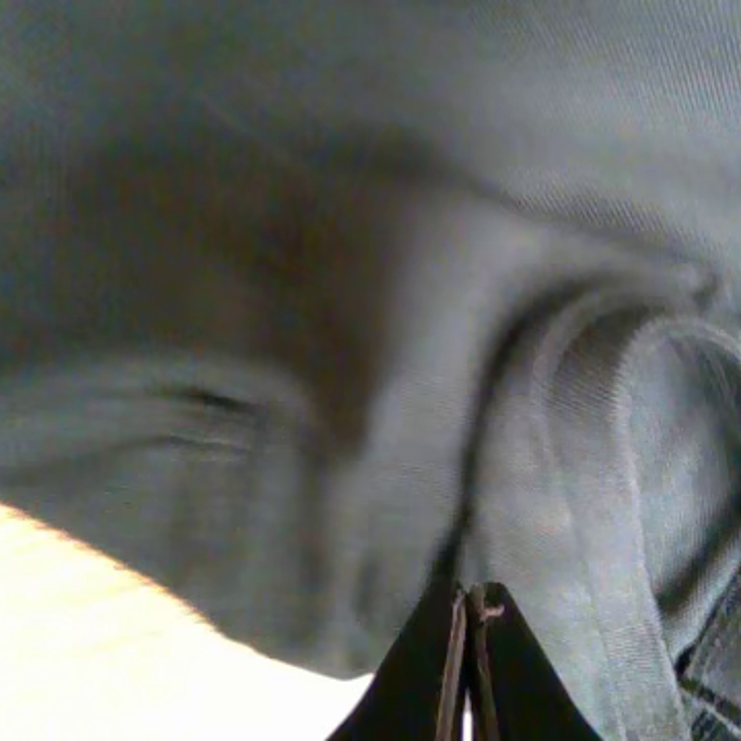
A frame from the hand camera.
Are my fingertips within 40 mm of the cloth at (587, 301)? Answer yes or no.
No.
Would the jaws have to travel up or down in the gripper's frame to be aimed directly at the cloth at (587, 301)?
Up.
